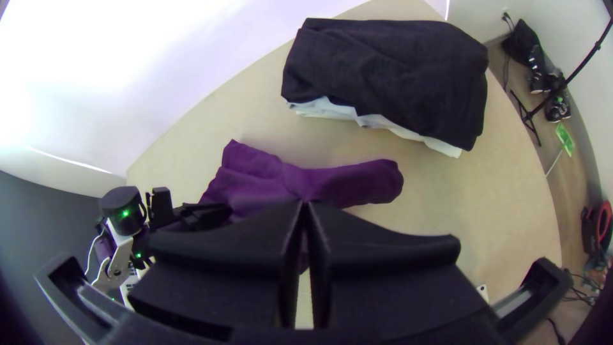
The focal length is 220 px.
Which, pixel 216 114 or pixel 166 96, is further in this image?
pixel 166 96

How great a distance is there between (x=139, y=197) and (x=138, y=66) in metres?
0.484

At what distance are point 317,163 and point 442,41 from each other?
0.293 m

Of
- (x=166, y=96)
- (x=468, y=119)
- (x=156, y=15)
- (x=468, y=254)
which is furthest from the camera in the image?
(x=166, y=96)

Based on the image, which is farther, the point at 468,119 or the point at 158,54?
the point at 158,54

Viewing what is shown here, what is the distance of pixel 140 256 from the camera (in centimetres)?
23.6

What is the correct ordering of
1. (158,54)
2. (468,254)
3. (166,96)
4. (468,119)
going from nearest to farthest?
(468,119) → (468,254) → (158,54) → (166,96)

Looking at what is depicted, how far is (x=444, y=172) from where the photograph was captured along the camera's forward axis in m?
0.310

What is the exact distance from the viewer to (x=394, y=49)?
26.2 cm

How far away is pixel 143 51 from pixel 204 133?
0.321m

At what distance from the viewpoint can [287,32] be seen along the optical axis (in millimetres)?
615

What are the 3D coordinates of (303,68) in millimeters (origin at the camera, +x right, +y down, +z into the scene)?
(-5, -124, 335)

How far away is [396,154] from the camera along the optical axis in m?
0.350

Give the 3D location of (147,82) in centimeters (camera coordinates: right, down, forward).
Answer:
(-52.4, -20.9, 55.8)

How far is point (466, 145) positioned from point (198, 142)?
591 millimetres

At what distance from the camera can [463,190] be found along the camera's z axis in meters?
0.290

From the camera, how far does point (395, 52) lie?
261 millimetres

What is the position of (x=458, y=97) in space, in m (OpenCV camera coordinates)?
(0.188, -0.061, 0.220)

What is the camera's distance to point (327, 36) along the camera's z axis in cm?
31.9

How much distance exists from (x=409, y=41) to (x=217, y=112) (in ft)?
1.561

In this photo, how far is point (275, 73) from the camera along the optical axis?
19.47 inches

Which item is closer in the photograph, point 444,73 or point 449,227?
point 444,73

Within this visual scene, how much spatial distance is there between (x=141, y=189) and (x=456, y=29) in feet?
3.171
